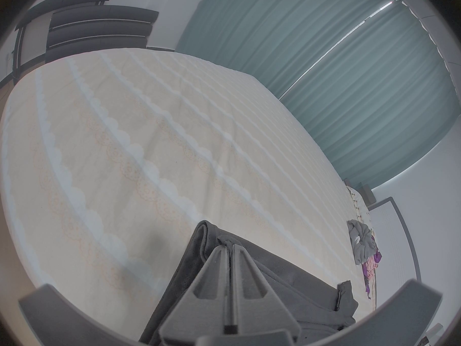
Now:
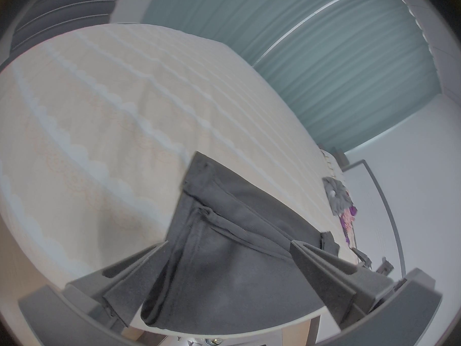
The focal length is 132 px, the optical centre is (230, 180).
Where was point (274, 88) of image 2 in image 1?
[301, 121]
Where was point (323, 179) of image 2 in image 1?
[348, 223]
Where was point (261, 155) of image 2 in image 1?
[281, 205]
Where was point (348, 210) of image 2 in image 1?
[372, 257]
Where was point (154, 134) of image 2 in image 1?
[159, 185]
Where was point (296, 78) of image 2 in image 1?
[322, 111]
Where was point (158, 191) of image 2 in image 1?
[153, 253]
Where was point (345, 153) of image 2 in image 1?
[372, 190]
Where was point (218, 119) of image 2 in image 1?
[236, 164]
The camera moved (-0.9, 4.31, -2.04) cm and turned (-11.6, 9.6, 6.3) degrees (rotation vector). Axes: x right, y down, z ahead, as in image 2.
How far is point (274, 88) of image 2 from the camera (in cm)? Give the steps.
Same point in image 1: (301, 121)
Lens distortion: too large to triangulate
Estimated depth ≈ 123.1 cm
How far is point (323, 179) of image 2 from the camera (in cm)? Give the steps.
Same point in image 1: (348, 223)
Lens distortion: too large to triangulate
Estimated depth ≈ 67.3 cm
